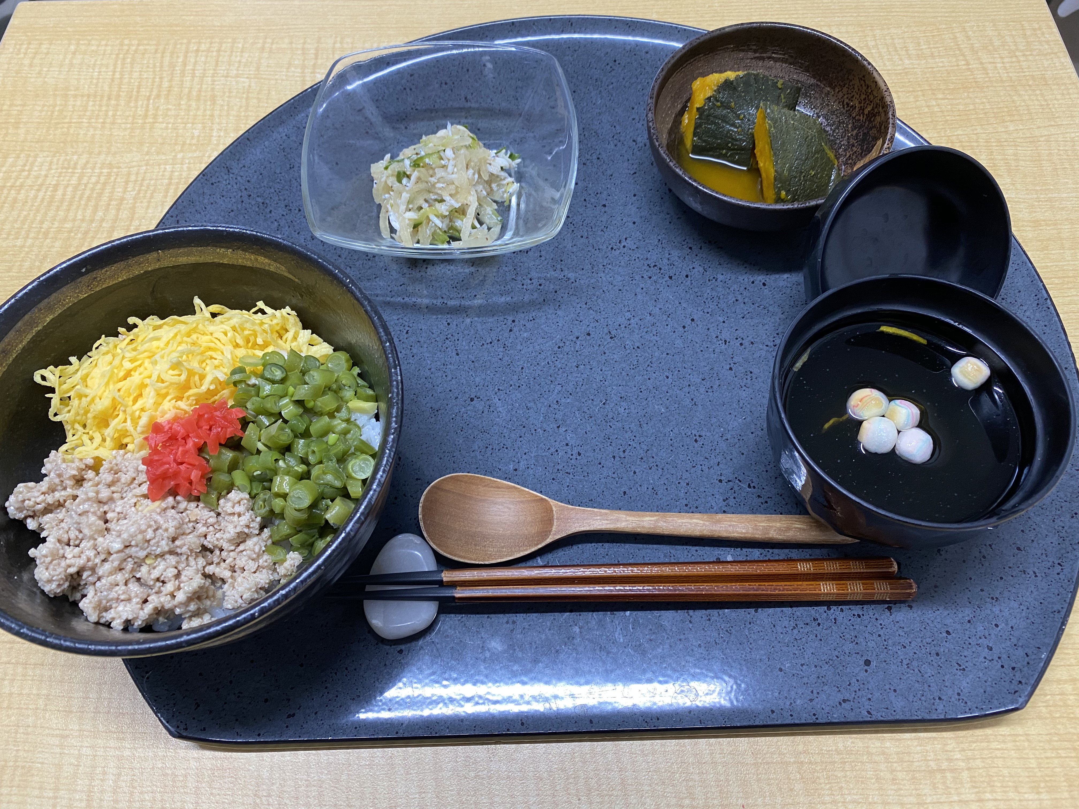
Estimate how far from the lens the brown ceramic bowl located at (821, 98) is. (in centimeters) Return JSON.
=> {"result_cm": 42.5}
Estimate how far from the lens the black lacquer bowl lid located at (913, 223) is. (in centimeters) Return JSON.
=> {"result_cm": 37.6}
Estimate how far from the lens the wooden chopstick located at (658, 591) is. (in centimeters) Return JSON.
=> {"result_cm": 33.3}
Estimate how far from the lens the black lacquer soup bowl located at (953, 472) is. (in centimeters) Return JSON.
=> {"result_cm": 32.9}
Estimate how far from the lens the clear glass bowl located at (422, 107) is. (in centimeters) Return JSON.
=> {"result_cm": 44.5}
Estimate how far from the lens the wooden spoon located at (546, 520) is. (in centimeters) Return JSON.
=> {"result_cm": 34.9}
